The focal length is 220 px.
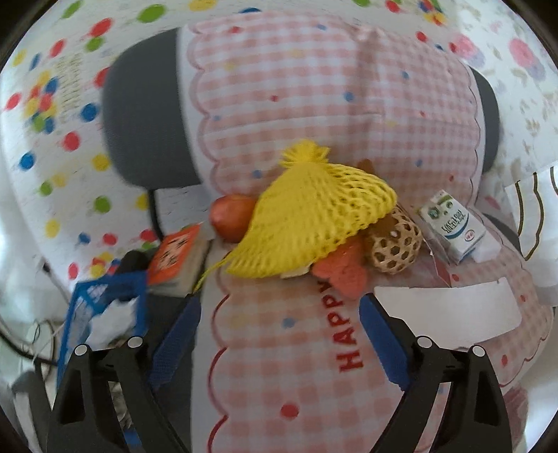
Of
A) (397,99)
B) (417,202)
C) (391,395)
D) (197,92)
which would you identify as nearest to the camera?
(391,395)

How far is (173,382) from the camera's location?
150 mm

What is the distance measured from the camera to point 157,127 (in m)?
0.25

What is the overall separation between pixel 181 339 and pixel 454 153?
0.50 metres

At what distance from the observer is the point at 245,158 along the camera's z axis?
0.963 feet

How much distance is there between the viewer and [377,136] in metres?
0.29

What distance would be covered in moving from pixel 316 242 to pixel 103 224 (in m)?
0.50

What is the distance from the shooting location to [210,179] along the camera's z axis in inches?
12.27

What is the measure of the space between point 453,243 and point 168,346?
335 millimetres

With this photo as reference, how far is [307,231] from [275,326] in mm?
100

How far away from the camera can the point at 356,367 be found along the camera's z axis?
155 mm

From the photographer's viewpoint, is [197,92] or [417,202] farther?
[417,202]

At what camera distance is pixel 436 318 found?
0.571 ft

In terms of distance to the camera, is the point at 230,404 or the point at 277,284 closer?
the point at 230,404

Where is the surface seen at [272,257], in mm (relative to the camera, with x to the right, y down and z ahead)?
(-6, 29, 200)

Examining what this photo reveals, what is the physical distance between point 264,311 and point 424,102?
40.8cm

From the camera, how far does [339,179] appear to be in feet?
0.68

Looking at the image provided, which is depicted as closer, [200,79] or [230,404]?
[230,404]

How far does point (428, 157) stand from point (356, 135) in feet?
0.54

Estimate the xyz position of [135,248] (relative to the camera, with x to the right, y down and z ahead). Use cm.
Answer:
(-35.7, 5.1, 45.5)

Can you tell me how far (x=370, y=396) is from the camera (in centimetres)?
13.0

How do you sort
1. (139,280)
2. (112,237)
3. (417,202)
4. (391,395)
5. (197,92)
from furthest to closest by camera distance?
1. (112,237)
2. (417,202)
3. (197,92)
4. (139,280)
5. (391,395)

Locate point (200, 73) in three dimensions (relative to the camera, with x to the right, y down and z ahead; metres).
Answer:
(-0.107, -0.211, 0.231)
